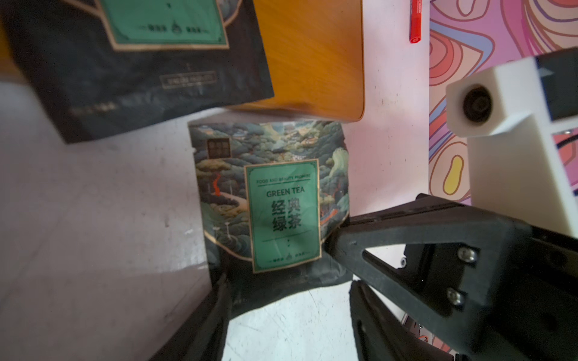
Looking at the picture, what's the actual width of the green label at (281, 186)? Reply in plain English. A grasp on the green label at (281, 186) requires a jaw opening of about 0.035 m.
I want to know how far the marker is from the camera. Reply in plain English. By my estimate, the marker is 0.329 m from the camera.
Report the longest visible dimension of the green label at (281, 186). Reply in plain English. The span of the green label at (281, 186) along its longest direction is 0.049 m.
